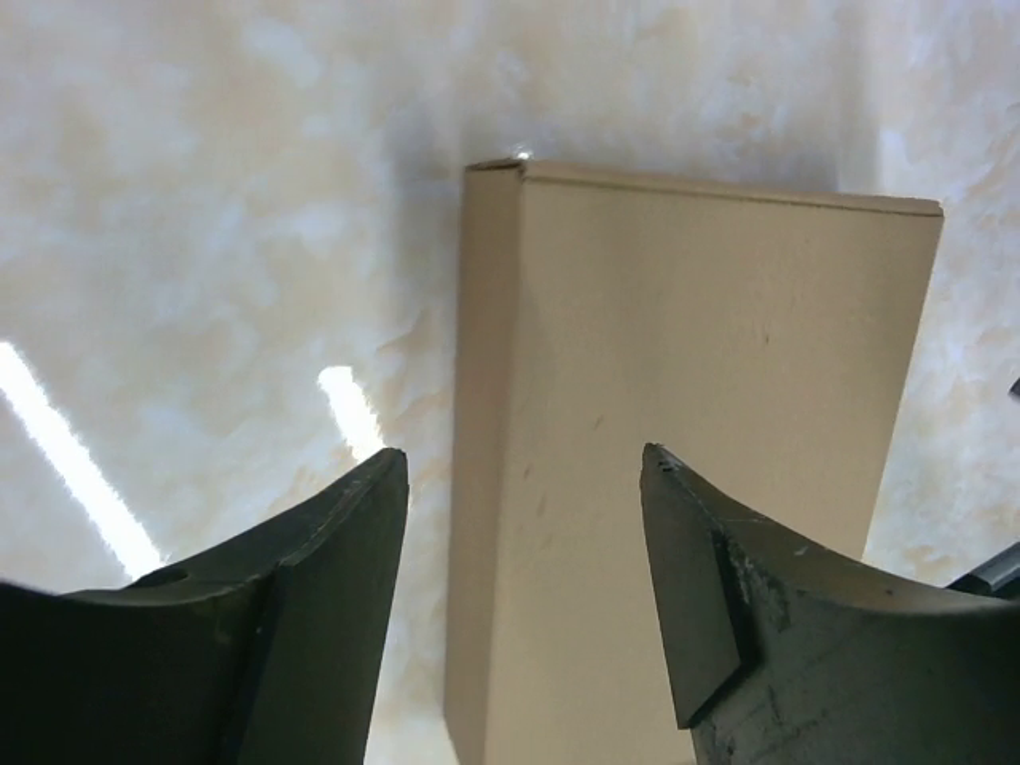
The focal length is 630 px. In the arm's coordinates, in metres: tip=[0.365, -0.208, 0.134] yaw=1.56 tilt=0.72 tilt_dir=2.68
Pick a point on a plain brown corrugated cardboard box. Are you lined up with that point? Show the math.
Plain brown corrugated cardboard box: pixel (724, 322)
Where the gripper would land if lowered vertically: (423, 370)
Offset right in the image ≈ 0.097 m
Offset up in the image ≈ 0.022 m
Image right, in the arm's axes = (cos(yaw), sin(yaw)) = (cos(1.56), sin(1.56)) = (0.011, 1.000)
Image up, in the arm's axes = (-sin(yaw), cos(yaw)) = (-1.000, 0.011)
Move = offset right * image right + offset up * image up = 0.097 * (0.011, 1.000) + 0.022 * (-1.000, 0.011) = (-0.021, 0.097) m
Goal = tip + move = (0.365, -0.208) + (-0.021, 0.097) = (0.344, -0.111) m
Distance to move = sqrt((-0.021)^2 + 0.097^2) = 0.099 m
Lined up (within 0.02 m)? 0.099 >= 0.02, so no
